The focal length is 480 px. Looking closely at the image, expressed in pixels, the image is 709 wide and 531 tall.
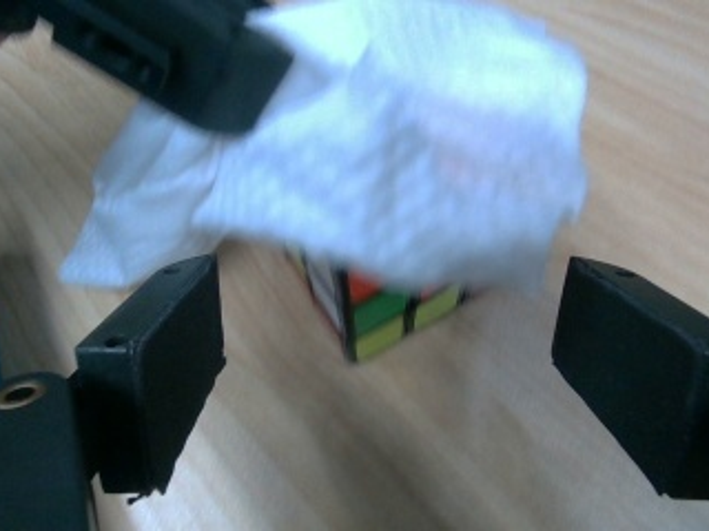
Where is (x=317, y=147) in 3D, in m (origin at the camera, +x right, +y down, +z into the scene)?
(-0.007, -0.022, 0.088)

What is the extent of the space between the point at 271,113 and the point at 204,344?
0.04 meters

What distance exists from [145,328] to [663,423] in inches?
3.00

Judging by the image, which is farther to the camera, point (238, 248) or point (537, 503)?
point (238, 248)

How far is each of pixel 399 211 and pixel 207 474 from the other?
0.09m

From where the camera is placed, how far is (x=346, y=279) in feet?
0.36

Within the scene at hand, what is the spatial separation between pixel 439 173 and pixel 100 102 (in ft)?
0.59

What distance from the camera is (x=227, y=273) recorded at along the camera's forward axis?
0.15 m

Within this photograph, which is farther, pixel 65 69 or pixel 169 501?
pixel 65 69

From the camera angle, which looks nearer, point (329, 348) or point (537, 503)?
point (537, 503)

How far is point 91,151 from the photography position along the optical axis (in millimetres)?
191

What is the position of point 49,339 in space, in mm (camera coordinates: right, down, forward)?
(-95, 23, 147)

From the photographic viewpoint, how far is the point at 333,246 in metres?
0.09

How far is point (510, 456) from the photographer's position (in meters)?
0.12

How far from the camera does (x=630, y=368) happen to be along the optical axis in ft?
0.25

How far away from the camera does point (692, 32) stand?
0.20 m

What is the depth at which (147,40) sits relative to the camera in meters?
0.08
